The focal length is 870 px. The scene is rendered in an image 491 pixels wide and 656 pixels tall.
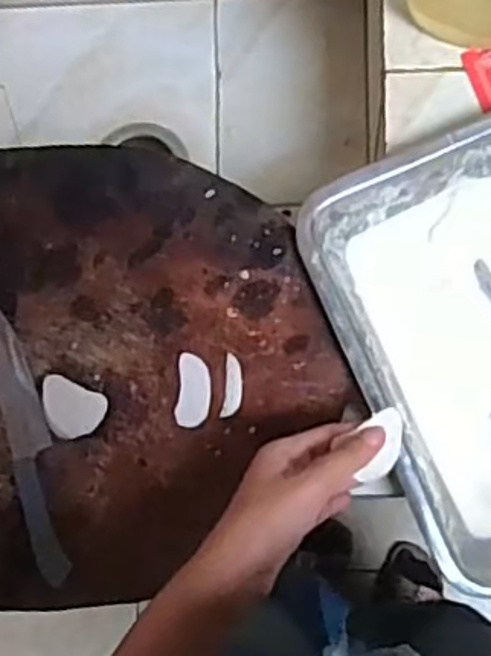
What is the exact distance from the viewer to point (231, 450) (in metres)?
0.56

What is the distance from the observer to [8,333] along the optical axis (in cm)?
59.3

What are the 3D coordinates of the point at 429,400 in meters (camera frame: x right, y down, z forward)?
(0.122, 0.048, 0.575)

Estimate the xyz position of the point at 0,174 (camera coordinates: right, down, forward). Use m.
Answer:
(-0.169, -0.106, 0.617)

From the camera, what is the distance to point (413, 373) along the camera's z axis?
57.8cm

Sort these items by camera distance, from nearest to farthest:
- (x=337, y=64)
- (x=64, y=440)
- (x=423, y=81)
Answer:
(x=64, y=440)
(x=423, y=81)
(x=337, y=64)

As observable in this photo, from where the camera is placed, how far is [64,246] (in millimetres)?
603

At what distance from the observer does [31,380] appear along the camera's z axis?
0.58 m

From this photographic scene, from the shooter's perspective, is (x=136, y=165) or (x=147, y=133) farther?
(x=147, y=133)

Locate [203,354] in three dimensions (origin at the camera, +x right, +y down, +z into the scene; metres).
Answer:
(-0.028, 0.018, 0.578)

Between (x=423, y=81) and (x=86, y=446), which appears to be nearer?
(x=86, y=446)

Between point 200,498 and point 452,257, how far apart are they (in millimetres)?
235

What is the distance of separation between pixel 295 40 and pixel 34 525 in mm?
596

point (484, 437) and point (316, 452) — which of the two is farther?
point (484, 437)

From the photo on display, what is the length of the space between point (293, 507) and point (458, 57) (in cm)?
35.6

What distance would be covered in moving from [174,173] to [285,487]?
0.25 meters

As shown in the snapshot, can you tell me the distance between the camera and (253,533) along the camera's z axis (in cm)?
43.6

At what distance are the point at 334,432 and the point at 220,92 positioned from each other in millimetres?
534

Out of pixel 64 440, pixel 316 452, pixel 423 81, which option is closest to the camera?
pixel 316 452

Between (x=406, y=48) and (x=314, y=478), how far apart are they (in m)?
0.34

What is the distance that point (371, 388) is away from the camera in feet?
1.78

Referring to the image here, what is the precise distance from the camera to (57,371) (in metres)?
0.58

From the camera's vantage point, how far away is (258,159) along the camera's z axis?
36.16 inches
